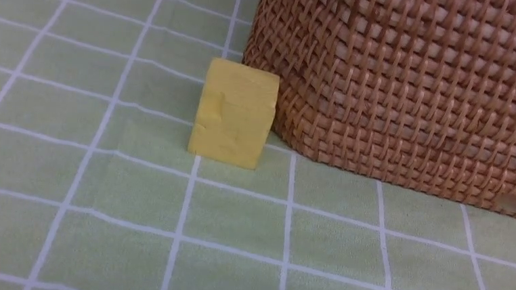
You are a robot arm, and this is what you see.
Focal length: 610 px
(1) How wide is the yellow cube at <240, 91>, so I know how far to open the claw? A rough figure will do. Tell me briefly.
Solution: roughly 33 millimetres
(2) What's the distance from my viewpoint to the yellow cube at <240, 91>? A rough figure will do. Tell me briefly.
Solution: The camera is 272 millimetres from the yellow cube at <240, 91>.
